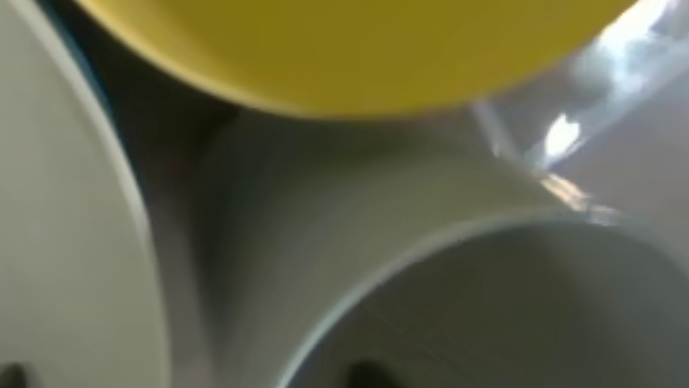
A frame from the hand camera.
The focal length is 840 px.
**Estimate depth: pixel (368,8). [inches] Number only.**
5.6

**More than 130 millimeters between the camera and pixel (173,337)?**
yes

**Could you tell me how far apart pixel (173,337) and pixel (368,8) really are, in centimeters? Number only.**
10.8

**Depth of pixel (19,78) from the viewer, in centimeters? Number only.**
11.1

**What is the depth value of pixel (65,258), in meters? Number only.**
0.130

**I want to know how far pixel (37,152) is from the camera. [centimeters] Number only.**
12.1

